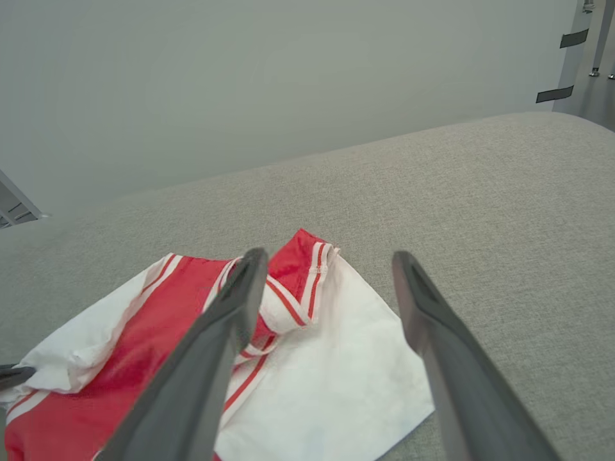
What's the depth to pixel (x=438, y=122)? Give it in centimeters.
60.2 centimeters from the camera.

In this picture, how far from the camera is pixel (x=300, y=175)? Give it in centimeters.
Maybe 38.6 centimeters.

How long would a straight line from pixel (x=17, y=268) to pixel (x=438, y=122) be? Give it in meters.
0.690 meters or so.

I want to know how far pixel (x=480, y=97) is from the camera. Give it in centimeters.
Estimated at 57.0 centimeters.

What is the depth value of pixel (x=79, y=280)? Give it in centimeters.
I'd say 31.4 centimeters.

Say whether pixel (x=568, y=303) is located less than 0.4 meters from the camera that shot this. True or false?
True

